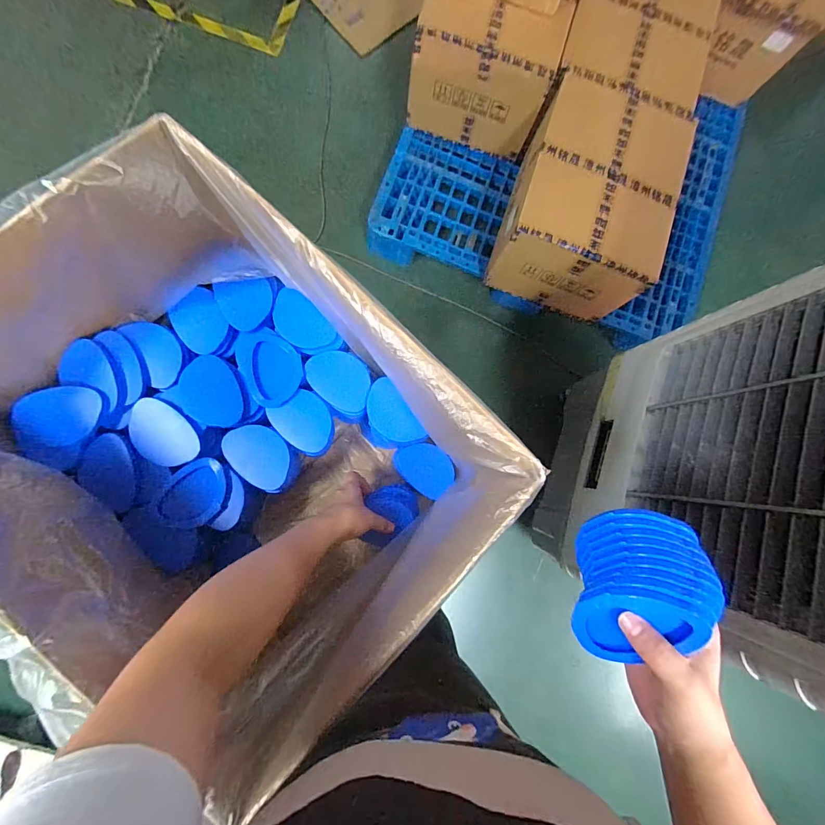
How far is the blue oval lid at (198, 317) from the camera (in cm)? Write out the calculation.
Endpoints: (189, 291), (221, 351)
True size ≈ 8.9 cm
Size in pixels = sqrt((221 - 189)^2 + (351 - 291)^2) = 68 px
Focal length ≈ 400 px
Distance = focal length * true size / size in pixels = 400 * 8.9 / 68 = 52.4 cm
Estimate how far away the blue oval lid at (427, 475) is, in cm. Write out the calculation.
Endpoints: (398, 448), (444, 493)
True size ≈ 9.8 cm
Size in pixels = sqrt((444 - 398)^2 + (493 - 448)^2) = 64 px
Distance = focal length * true size / size in pixels = 400 * 9.8 / 64 = 61.3 cm
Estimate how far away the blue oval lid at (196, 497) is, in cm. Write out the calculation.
Endpoints: (198, 459), (198, 527)
True size ≈ 8.5 cm
Size in pixels = 527 - 459 = 68 px
Distance = focal length * true size / size in pixels = 400 * 8.5 / 68 = 50.0 cm
